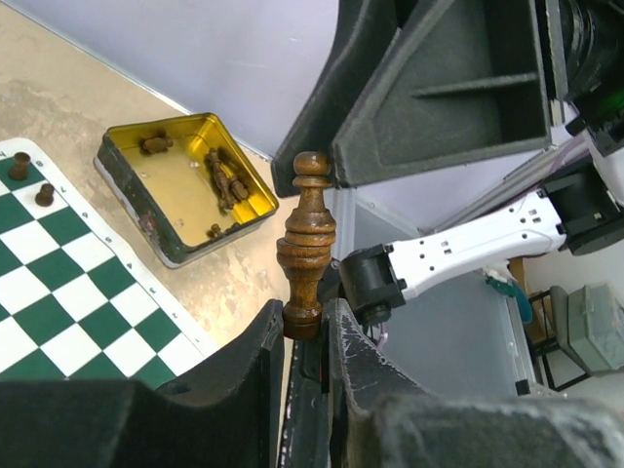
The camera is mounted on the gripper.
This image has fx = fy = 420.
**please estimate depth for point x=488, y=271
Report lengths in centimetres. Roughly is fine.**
93 centimetres.

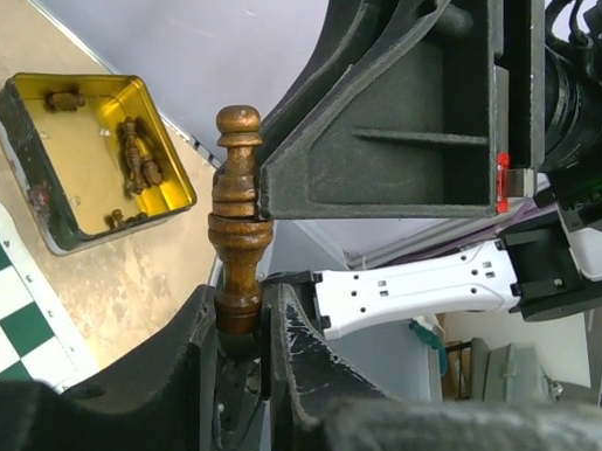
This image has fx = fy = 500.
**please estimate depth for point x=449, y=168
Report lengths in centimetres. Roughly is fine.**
16 centimetres.

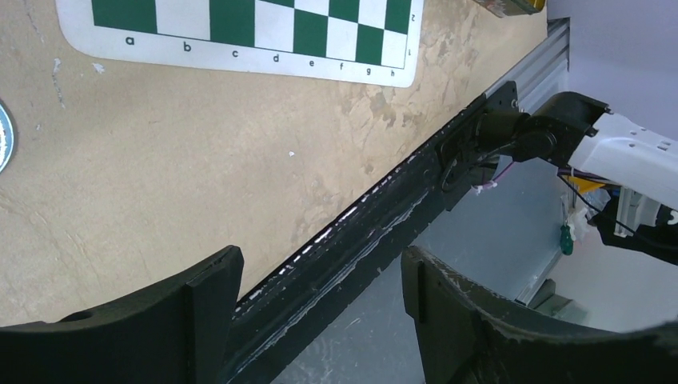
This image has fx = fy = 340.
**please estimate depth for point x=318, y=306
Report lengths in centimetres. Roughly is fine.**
41 centimetres.

